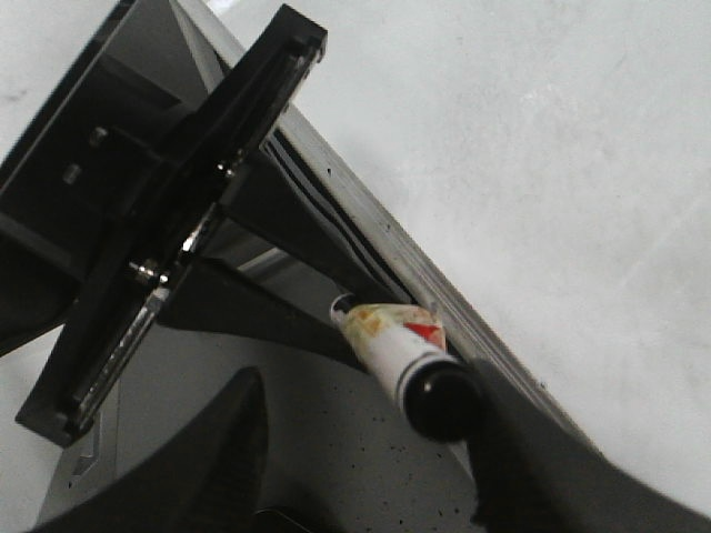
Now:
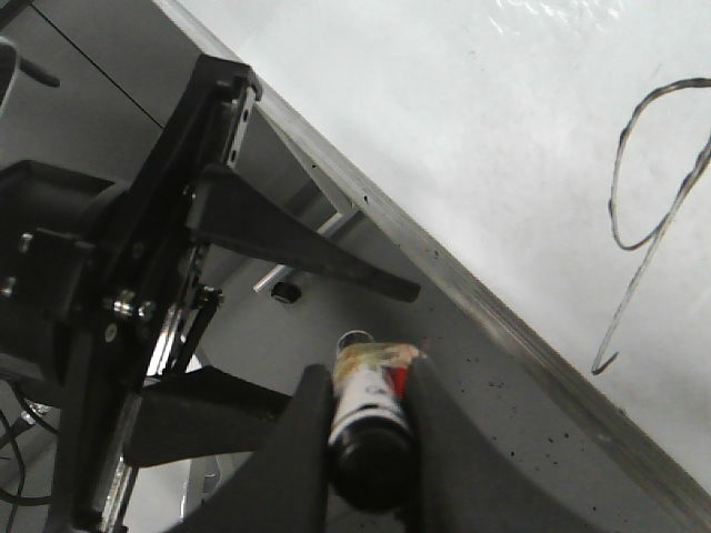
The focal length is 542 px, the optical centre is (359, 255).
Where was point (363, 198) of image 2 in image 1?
[326, 169]
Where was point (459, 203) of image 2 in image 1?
[421, 178]
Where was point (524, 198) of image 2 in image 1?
[484, 173]
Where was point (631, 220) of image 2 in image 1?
[578, 196]
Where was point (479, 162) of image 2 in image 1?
[447, 139]
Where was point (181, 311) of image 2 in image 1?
moved
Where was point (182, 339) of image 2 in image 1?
moved
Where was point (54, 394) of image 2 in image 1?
moved
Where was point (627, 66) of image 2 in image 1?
[596, 57]
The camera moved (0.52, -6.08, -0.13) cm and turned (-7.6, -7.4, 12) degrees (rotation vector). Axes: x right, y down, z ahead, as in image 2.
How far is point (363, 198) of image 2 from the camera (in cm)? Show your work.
Match in image 1: (326, 169)
Lens distortion: small
With the camera's turn undone = (326, 169) rotated by (7.6, 7.4, -12) degrees = (370, 96)
Shift in y = 96 - 198 = -102 px
Pixels from centre = 96 - 255 = -159 px
Depth = (focal length × move down - pixels from centre × move ahead) / shift = (542 × (-6.08) - (-159) × (-0.13)) / (-102) = (-3295.36 - 20.67) / (-102) = -3316.03 / (-102) = 32.5 cm
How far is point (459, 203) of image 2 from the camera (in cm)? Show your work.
Match in image 1: (421, 178)
Lens distortion: small
With the camera's turn undone = (421, 178) rotated by (7.6, 7.4, -12) degrees = (470, 81)
Shift in y = 81 - 203 = -122 px
Pixels from centre = 81 - 255 = -174 px
Depth = (focal length × move down - pixels from centre × move ahead) / shift = (542 × (-6.08) - (-174) × (-0.13)) / (-122) = (-3295.36 - 22.62) / (-122) = -3317.98 / (-122) = 27.2 cm
